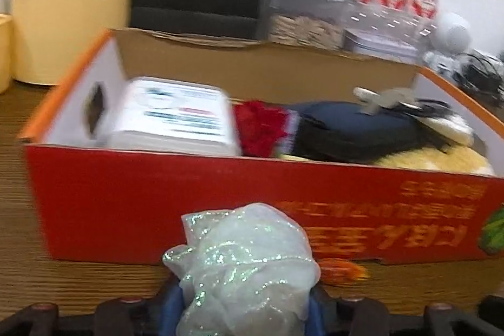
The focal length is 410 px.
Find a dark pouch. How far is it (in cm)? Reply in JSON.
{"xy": [349, 134], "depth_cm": 24.3}
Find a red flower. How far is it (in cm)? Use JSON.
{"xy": [260, 126], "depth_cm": 27.8}
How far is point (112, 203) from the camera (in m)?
0.18
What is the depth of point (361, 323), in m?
0.09
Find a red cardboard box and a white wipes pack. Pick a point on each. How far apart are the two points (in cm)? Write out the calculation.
Red cardboard box: at (124, 208), depth ≈ 17.8 cm
White wipes pack: at (173, 116), depth ≈ 19.6 cm
Difference across the image ≈ 4.9 cm
Depth difference = 19.6 - 17.8 = 1.8 cm
Distance = √(difference across the image² + depth difference²) = √(4.9² + 1.8²) = 5.2 cm
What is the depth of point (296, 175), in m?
0.18
